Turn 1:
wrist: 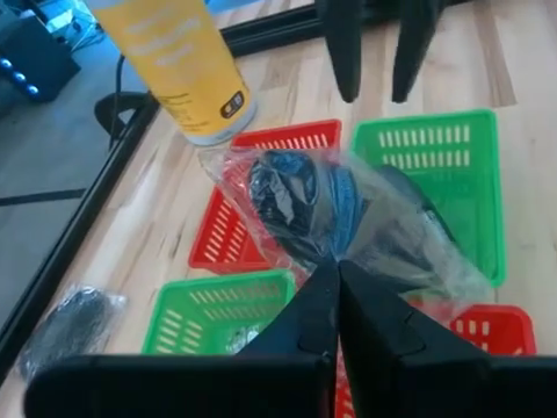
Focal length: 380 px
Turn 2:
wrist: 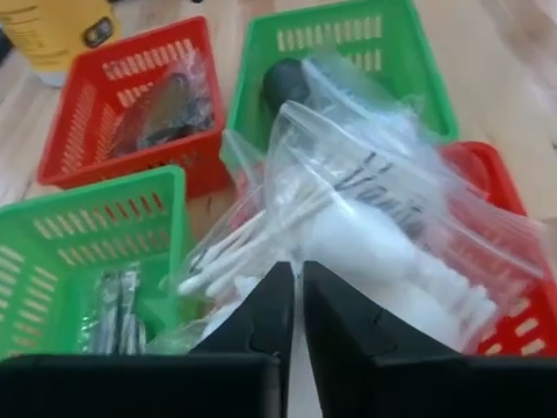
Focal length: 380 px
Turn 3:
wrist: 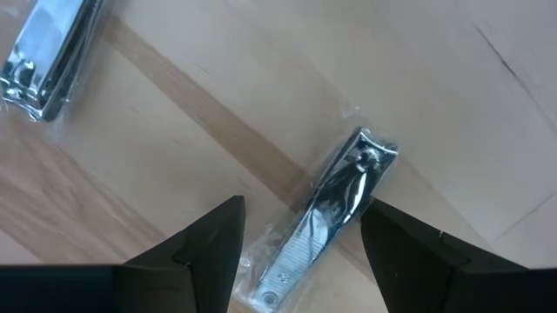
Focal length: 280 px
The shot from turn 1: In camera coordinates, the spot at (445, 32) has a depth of 456 mm.
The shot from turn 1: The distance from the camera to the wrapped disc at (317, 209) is 131 mm.
